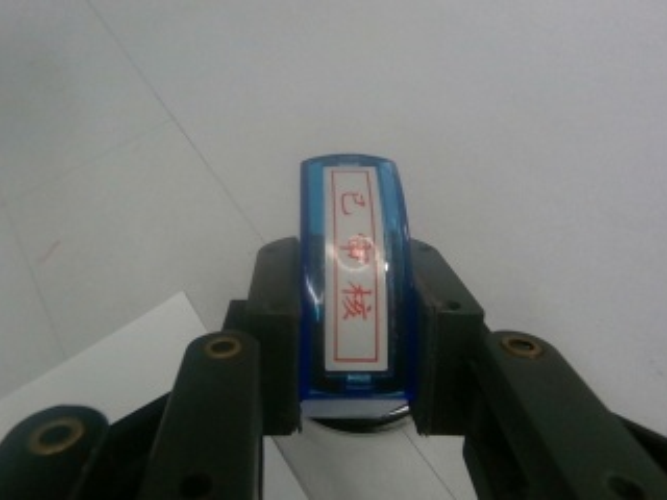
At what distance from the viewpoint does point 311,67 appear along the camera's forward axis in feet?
0.821

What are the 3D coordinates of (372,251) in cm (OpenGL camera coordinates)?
(0.7, 0.0, -9.1)

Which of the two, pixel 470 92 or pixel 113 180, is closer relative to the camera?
pixel 113 180

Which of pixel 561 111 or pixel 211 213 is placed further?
pixel 561 111

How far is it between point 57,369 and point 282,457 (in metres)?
0.094

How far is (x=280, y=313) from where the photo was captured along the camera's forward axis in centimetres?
7.6

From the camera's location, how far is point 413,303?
0.086 m

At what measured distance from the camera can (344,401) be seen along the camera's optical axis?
86 millimetres

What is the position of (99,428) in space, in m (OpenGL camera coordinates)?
(-0.030, -0.023, -0.056)

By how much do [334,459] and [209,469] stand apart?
0.118 metres

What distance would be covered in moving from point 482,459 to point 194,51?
10.29 inches

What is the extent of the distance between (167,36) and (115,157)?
0.094m

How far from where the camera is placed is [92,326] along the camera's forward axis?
0.585 ft

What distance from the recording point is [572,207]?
0.204m

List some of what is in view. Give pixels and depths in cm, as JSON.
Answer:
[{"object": "blue stamp", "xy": [355, 282], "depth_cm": 8.8}]

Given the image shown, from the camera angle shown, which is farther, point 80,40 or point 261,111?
point 80,40

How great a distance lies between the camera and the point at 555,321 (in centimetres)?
17.9

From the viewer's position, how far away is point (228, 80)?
0.247 m
